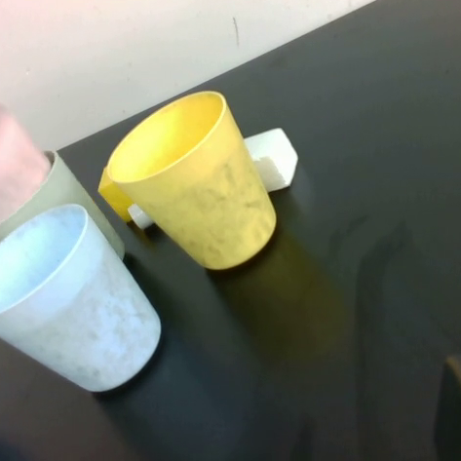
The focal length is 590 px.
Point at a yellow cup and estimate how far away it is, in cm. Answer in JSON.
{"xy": [184, 166], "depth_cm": 30.3}
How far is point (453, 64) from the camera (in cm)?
38.6
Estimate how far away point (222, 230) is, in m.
0.338
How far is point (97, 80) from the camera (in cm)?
62.3
